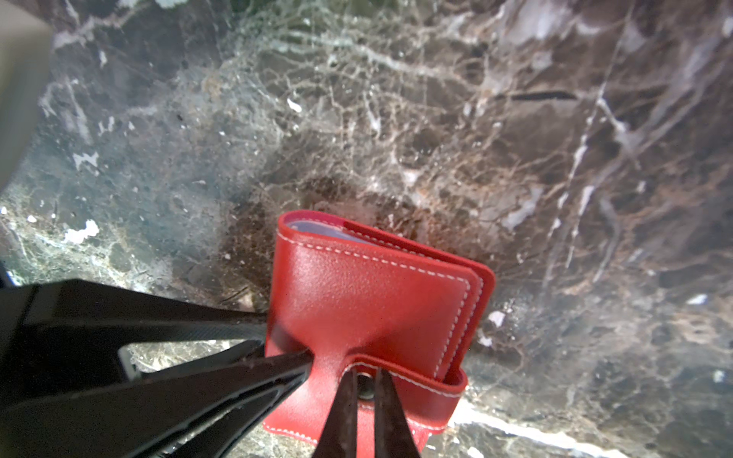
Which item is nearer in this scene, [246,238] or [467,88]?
[467,88]

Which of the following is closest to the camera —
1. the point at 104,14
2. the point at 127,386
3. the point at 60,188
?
the point at 127,386

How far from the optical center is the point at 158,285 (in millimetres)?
143

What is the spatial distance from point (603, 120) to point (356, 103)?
0.241 ft

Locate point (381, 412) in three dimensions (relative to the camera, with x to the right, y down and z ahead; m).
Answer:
(0.005, 0.045, 0.070)

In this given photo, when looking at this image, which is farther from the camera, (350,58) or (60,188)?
(60,188)

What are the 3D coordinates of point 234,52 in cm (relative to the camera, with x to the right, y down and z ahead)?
(-4.8, -6.5, 9.6)

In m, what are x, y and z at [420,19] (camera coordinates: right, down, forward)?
(0.017, -0.062, 0.078)

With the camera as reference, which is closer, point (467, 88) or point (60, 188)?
point (467, 88)

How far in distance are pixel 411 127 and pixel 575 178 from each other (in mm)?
52

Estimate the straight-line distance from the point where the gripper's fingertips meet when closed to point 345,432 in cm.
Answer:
3.1

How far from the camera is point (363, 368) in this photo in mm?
95

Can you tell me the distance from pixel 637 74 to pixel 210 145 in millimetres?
145

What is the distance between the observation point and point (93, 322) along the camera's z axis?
0.249 ft

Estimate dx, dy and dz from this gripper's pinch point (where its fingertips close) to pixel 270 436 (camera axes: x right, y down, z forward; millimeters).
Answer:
(-55, 60, 58)

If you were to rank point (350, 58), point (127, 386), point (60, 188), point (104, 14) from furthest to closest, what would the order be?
point (60, 188), point (104, 14), point (350, 58), point (127, 386)

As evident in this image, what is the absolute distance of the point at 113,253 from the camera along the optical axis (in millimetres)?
146

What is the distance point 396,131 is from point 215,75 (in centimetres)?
7.5

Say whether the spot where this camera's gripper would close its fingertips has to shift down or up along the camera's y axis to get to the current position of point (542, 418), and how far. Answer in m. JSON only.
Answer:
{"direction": "down", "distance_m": 0.017}

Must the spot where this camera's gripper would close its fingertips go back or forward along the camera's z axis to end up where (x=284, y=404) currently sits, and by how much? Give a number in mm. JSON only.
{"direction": "forward", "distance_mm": 19}

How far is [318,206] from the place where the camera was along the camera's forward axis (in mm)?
103

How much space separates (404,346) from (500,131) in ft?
0.242

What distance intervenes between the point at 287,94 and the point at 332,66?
0.020 metres

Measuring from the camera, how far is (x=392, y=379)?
0.084 metres

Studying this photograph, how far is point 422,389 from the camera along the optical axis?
92 mm

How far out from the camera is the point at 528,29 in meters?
0.072

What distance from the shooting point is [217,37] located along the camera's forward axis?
0.096 metres
